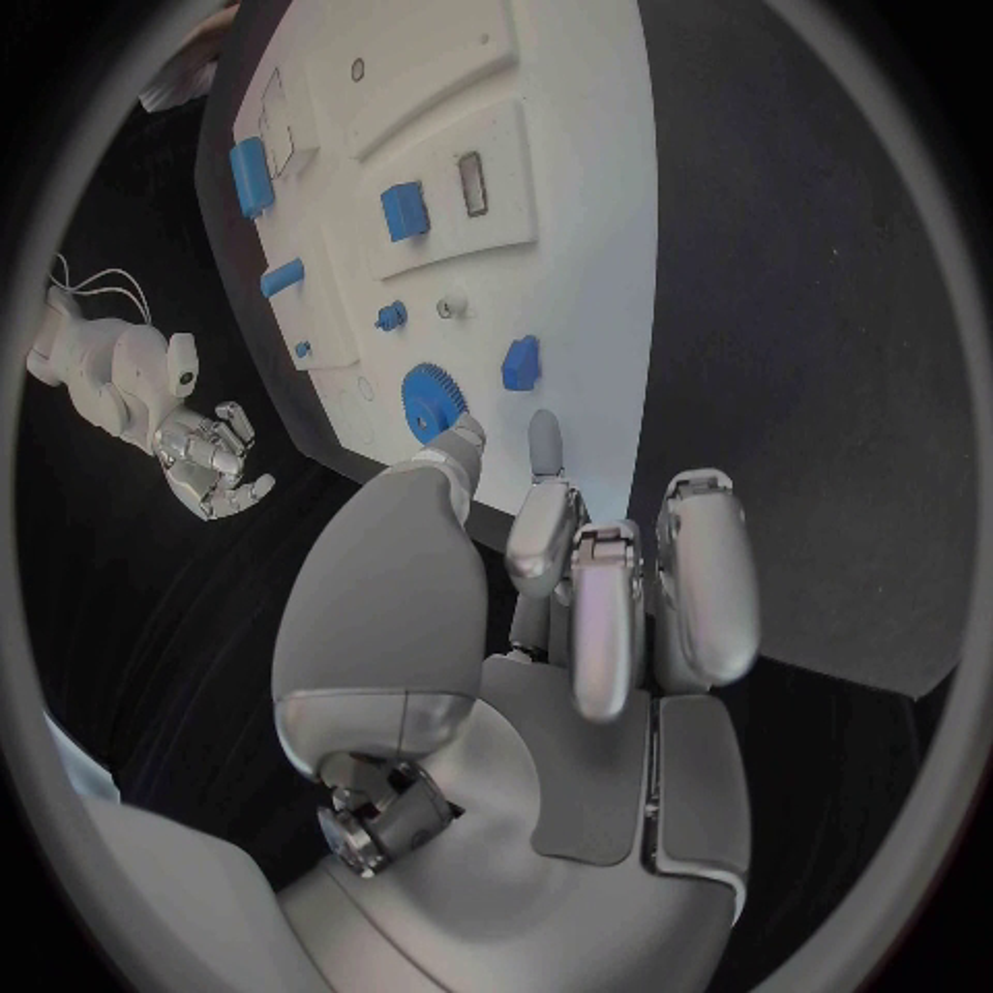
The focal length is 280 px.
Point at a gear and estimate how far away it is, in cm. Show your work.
Position in the image: (429, 392)
Opposite edges: (405, 417), (453, 380)
Span in the image = √((453 − 405)² + (417 − 380)²) = 61 px
Real span ≈ 4.7 cm
Distance from the camera = focal length × real span / span in the image = 280 × 4.7 / 61 = 21.6 cm
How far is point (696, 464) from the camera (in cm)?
14.8
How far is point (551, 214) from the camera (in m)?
0.10
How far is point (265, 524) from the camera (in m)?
0.91
